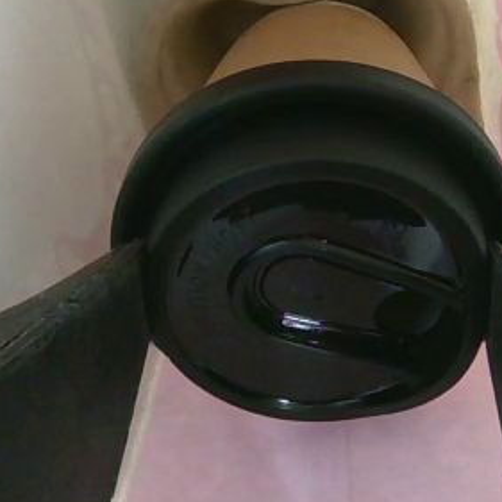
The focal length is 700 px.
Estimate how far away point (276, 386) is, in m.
0.152
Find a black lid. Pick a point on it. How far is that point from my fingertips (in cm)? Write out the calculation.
Where the fingertips would meet: at (315, 260), depth ≈ 14.9 cm
Black lid: at (317, 204), depth ≈ 13.0 cm
Forward = object depth − fingertip depth = 13.0 − 14.9 = -1.9 cm
Right of the fingertips ≈ 0.1 cm
Down from the fingertips ≈ -1.3 cm
Straight-line distance = √(forward² + right² + down²) = √((-1.9)² + 0.1² + (-1.3)²) = 2.3 cm
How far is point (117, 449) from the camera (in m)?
0.123
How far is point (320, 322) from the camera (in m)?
0.146
